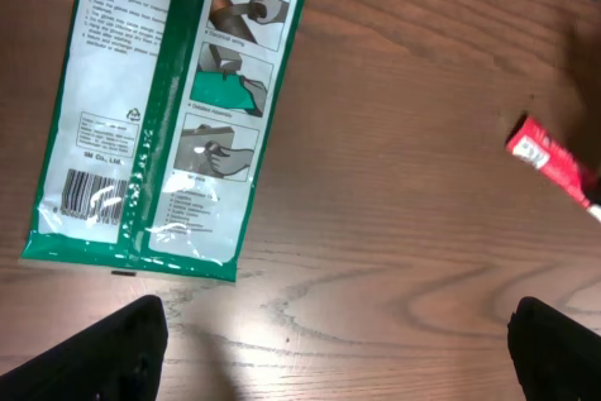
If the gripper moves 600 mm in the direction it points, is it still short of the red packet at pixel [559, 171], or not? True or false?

false

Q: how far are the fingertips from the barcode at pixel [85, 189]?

23 cm in a straight line.

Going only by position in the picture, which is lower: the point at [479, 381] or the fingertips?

The point at [479, 381] is lower in the picture.

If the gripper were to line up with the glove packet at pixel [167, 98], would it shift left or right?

Left, no doubt.

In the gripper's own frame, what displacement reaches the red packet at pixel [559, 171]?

It's 21 cm right, 9 cm down and 28 cm forward in the gripper's frame.

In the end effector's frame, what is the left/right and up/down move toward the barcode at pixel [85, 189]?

The sideways and vertical offset from the gripper's axis to the barcode at pixel [85, 189] is 16 cm left and 5 cm down.

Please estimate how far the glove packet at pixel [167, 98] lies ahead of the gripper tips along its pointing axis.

19 cm forward.

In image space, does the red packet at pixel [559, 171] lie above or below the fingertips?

The red packet at pixel [559, 171] appears above the fingertips in the photo.

